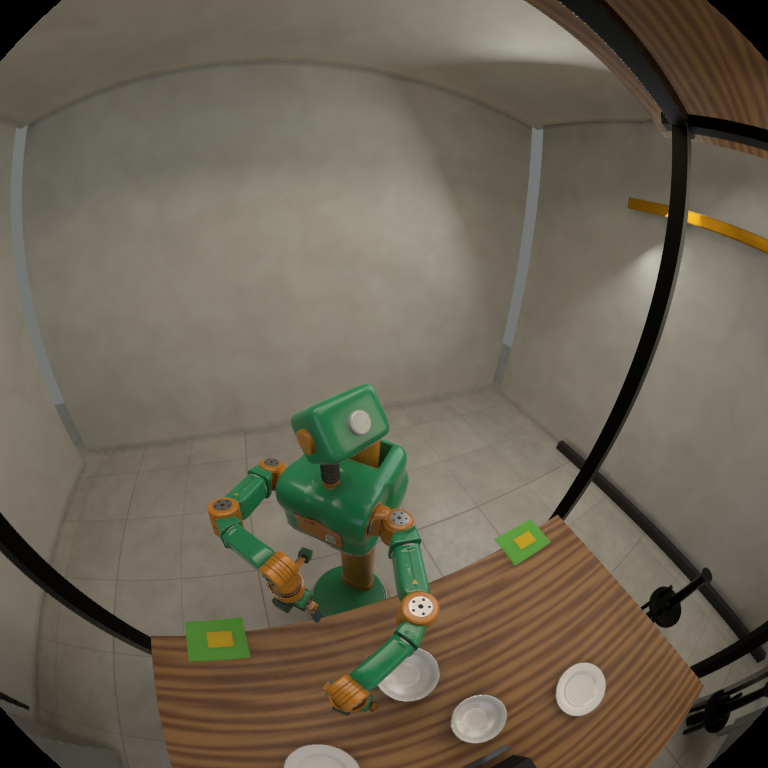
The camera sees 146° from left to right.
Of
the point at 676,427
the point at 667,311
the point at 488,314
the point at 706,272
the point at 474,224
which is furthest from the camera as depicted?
the point at 488,314

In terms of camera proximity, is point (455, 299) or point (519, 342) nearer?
point (455, 299)

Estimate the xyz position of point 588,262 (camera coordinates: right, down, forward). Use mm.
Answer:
(1692, -1005, 1961)

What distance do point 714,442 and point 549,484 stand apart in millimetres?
1390

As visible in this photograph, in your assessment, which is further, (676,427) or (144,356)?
(144,356)

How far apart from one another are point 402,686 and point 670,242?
149.1 centimetres

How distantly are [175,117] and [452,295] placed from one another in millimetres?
2690

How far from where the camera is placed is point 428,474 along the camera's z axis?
2.206 m

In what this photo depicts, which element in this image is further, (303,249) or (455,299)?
(455,299)

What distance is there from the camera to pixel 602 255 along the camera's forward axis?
1.818 m

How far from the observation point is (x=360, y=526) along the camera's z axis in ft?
1.980

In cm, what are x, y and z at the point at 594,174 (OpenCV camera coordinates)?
(171.9, -171.1, 161.7)

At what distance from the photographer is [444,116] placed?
1.725 meters

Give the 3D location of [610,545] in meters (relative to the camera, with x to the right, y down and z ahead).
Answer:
(1.640, 1.170, 1.532)

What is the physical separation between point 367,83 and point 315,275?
1.585 m

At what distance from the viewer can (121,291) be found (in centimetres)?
150.8

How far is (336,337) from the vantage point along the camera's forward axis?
2.396 metres

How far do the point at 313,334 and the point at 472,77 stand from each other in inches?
94.64

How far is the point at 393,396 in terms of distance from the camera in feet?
9.600

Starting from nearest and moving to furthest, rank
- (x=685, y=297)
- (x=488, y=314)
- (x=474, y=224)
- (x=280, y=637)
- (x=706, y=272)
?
(x=280, y=637) < (x=706, y=272) < (x=685, y=297) < (x=474, y=224) < (x=488, y=314)

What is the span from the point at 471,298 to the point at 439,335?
1.565 feet

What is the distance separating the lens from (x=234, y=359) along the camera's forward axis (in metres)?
2.138

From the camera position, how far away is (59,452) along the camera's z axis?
1392mm
